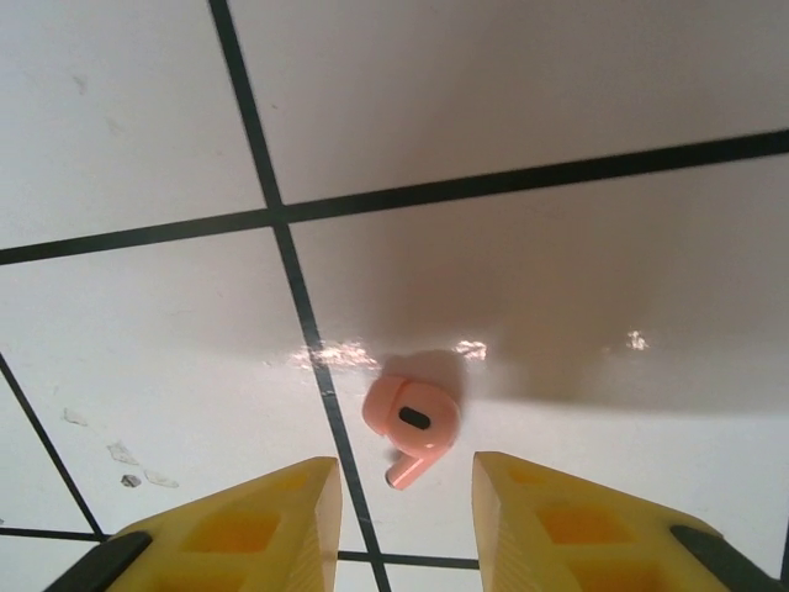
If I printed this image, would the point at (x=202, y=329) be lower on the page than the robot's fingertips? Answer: no
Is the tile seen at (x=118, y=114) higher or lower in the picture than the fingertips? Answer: higher
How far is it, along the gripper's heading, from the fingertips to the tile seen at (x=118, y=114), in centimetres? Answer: 3.8 cm
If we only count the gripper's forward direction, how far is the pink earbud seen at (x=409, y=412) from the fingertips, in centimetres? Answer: 1.5 cm
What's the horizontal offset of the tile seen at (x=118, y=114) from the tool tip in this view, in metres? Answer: left by 0.059 m
